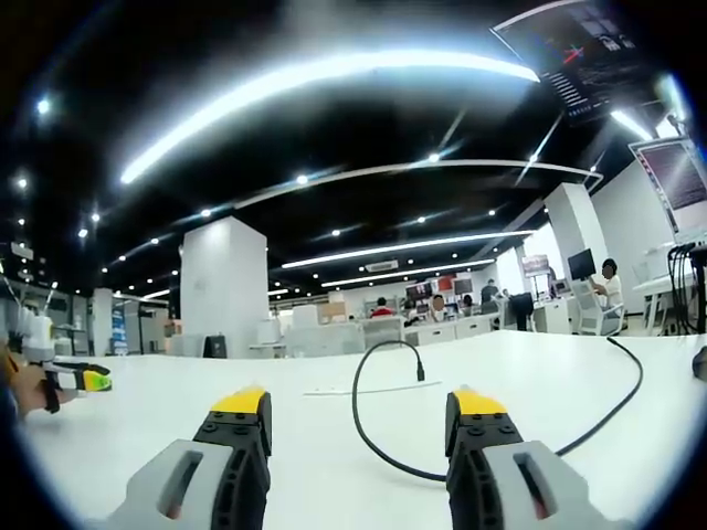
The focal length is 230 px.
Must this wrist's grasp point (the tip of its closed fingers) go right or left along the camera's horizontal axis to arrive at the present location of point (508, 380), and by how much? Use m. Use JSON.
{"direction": "right", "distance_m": 0.267}

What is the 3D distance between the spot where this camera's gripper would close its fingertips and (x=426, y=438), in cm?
17.8

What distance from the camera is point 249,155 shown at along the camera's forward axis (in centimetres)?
236.0

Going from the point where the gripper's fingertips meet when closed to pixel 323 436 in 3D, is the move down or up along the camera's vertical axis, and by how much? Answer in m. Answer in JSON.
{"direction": "down", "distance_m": 0.156}

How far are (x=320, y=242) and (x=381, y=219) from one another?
148.0 cm

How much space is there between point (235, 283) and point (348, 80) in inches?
108.11

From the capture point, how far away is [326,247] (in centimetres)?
537.1

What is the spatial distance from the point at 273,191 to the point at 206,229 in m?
1.172

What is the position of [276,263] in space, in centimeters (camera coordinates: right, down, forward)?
(-192.0, -40.2, 537.1)

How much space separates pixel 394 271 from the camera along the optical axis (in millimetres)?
5319

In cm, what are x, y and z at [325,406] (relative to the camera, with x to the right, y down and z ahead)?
(-5.8, 23.4, 38.5)

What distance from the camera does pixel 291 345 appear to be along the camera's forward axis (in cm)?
121.4

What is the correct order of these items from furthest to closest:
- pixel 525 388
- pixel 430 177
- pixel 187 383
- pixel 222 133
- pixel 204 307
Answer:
pixel 430 177 → pixel 204 307 → pixel 222 133 → pixel 187 383 → pixel 525 388

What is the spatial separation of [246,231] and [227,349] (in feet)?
5.742

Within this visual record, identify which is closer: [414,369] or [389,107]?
[414,369]

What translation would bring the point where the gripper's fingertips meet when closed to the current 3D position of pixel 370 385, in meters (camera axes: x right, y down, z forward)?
(0.020, 0.187, 0.370)

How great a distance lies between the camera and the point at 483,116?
1.968m

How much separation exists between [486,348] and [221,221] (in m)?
3.350

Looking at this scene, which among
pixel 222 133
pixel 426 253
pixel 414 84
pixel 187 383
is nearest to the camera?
pixel 187 383

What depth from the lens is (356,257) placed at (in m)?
5.221

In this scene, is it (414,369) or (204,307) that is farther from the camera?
(204,307)

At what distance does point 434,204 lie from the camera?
13.403 ft

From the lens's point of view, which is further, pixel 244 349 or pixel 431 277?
pixel 431 277

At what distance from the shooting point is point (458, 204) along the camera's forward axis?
161.10 inches

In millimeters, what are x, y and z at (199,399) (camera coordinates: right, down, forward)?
(-366, 277, 400)

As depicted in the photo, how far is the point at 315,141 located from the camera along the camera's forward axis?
7.899 ft

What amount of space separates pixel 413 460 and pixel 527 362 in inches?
15.08
